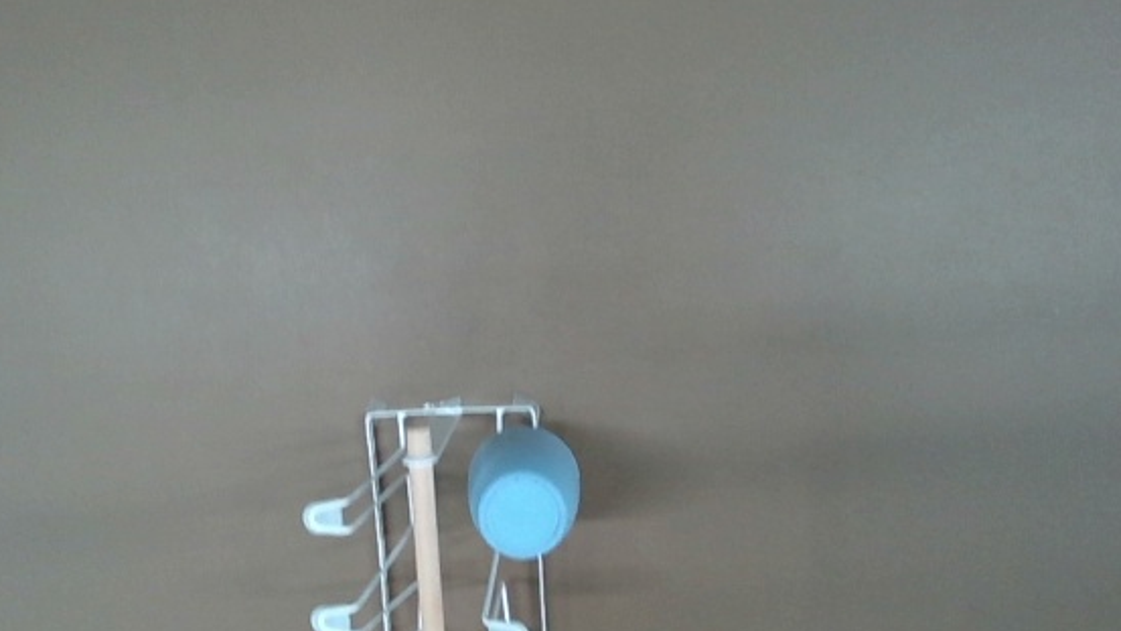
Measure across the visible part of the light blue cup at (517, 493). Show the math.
True size ≈ 6.6 cm
Endpoints: (469, 493), (578, 493)
Size in pixels = 578 - 469 = 109 px
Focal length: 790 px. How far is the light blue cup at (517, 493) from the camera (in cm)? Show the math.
Depth = focal length × true size / size in pixels = 790 × 6.6 / 109 = 47.8 cm
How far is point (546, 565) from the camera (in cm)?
63.2
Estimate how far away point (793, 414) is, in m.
0.598
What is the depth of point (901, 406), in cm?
59.1
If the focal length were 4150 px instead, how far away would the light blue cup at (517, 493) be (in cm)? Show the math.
Depth = focal length × true size / size in pixels = 4150 × 6.6 / 109 = 251.3 cm
